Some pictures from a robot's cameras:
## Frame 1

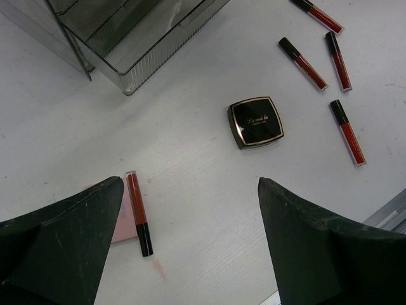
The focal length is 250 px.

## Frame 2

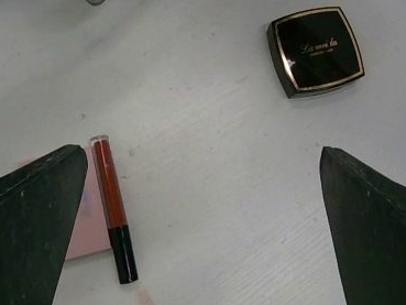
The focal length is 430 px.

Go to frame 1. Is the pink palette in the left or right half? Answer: Left.
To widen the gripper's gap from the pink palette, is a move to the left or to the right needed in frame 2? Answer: Right.
